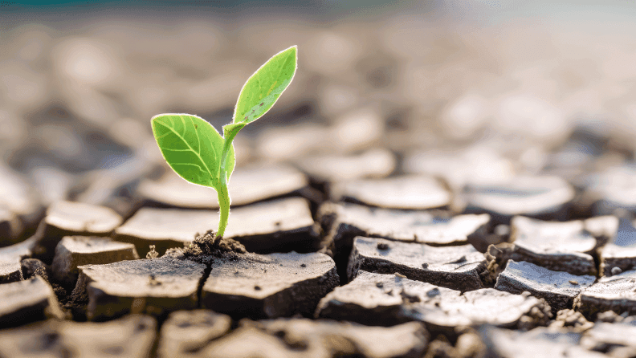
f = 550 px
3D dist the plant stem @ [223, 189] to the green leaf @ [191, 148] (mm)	18
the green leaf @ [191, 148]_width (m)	0.02
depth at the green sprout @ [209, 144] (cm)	18
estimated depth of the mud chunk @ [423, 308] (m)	0.16
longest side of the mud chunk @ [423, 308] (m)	0.07
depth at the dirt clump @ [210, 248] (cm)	19
